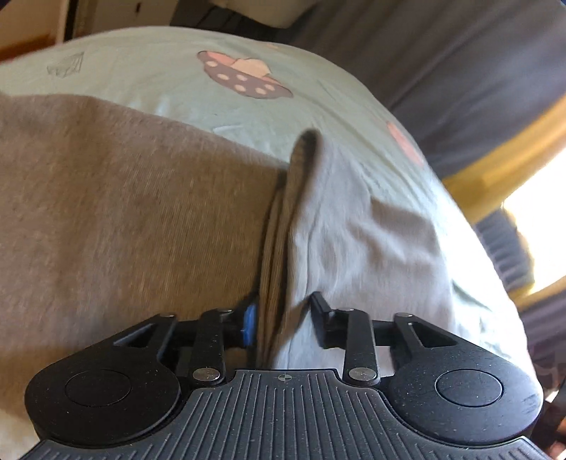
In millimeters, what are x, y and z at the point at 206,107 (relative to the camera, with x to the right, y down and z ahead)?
(-79, -131, 249)

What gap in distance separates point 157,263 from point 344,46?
1559 millimetres

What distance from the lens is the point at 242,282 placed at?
5.71 inches

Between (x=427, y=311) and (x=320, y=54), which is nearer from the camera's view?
(x=427, y=311)

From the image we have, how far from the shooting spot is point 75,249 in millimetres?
113

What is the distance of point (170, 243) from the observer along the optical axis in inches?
5.68

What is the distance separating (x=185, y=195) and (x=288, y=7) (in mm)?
1375

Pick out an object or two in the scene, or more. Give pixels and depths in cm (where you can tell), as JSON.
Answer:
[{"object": "bedsheet", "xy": [247, 117], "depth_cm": 27.5}, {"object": "bright window", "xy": [537, 219]}, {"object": "pants", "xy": [123, 212], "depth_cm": 13.7}]

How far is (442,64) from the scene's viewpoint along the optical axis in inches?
35.94

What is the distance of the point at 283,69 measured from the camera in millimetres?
396

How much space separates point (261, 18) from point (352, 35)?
511 millimetres

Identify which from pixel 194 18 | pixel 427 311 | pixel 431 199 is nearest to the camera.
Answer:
pixel 427 311

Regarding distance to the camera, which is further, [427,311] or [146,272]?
[427,311]

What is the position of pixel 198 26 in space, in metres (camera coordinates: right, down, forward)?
(-0.471, -1.172, 1.110)

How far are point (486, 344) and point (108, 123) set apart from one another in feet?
1.924

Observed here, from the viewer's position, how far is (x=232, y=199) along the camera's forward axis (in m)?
0.174

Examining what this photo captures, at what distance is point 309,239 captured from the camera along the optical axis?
15.0cm

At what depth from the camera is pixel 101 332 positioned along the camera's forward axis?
0.347 ft
